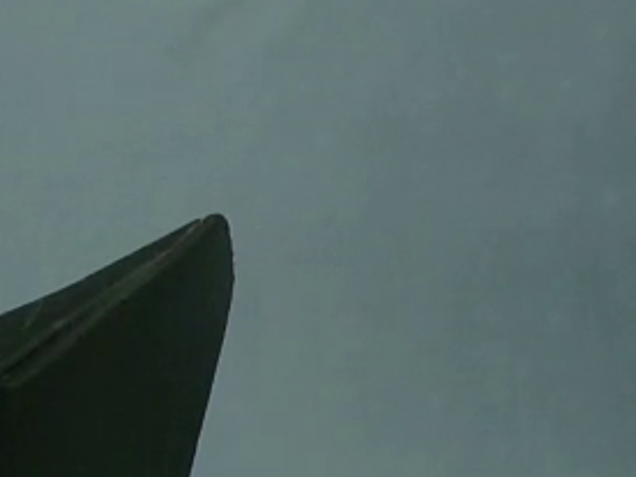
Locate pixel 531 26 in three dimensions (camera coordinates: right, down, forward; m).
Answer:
(0.078, -0.078, 0.324)

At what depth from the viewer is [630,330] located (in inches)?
12.72

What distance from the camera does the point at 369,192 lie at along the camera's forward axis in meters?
0.356

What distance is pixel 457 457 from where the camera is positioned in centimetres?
35.4

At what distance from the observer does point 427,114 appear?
0.344m

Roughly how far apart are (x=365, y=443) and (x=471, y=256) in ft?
0.280

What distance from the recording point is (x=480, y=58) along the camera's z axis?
1.093ft

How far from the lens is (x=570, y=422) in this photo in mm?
335

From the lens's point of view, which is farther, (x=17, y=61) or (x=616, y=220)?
(x=17, y=61)

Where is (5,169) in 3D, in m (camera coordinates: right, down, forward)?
(-0.131, -0.031, 0.420)

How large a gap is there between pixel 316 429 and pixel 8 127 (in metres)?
0.185

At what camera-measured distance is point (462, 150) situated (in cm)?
34.0

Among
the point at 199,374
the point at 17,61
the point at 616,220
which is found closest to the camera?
the point at 199,374

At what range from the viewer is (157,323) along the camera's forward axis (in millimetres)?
126

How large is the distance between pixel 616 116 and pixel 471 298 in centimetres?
8.8

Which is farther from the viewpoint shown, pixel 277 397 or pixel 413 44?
pixel 277 397

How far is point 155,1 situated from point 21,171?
0.095 m

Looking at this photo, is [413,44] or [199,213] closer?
[413,44]

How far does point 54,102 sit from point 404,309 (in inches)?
6.88

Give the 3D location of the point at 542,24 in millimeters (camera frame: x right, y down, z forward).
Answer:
(82, -79, 322)

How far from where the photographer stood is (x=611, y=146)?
12.51 inches

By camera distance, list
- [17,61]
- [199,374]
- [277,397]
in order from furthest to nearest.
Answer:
[17,61], [277,397], [199,374]
